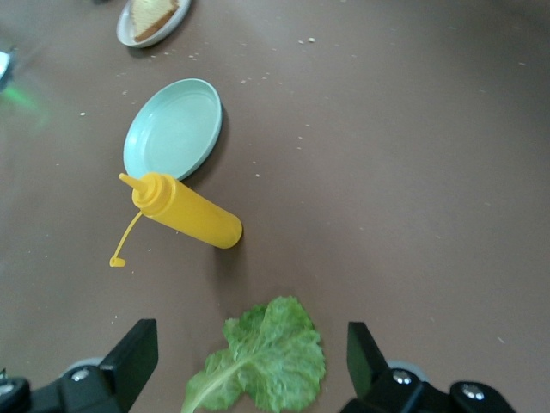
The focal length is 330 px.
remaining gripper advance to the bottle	16 centimetres
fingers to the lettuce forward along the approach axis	17 centimetres
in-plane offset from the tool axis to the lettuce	right by 1 centimetre, down by 12 centimetres
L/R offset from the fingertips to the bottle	left by 10 centimetres
